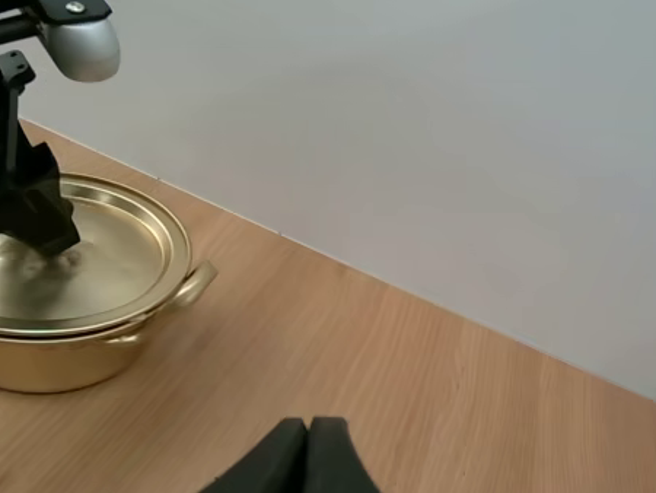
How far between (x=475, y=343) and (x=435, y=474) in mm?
161

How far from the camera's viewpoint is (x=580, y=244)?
47.3cm

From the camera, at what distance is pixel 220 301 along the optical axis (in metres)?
0.475

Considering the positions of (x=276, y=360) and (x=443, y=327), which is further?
(x=443, y=327)

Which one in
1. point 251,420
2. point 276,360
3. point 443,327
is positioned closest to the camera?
point 251,420

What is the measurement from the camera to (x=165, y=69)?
1.759ft

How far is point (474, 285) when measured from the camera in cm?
52.5

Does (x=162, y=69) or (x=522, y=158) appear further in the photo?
(x=162, y=69)

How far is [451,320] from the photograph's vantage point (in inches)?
21.03

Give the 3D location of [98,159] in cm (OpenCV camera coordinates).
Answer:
(-23.2, -8.7, 60.1)

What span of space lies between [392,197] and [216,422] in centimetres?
25.1

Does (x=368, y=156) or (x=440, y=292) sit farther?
(x=440, y=292)

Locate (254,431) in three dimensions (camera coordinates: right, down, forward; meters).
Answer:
(-0.049, 0.125, 0.378)

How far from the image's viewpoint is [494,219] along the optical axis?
1.609 feet

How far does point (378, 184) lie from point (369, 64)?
4.05 inches

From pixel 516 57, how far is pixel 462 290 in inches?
8.44

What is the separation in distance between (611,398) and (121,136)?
0.541 meters

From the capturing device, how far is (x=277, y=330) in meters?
0.464

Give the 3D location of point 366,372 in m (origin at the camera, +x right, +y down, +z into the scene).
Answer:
(0.031, 0.102, 0.450)

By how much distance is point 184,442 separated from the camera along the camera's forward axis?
0.359 m

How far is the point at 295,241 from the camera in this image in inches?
22.52

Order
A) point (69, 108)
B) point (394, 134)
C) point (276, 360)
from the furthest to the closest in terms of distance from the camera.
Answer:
point (69, 108)
point (394, 134)
point (276, 360)

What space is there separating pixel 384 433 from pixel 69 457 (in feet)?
0.672
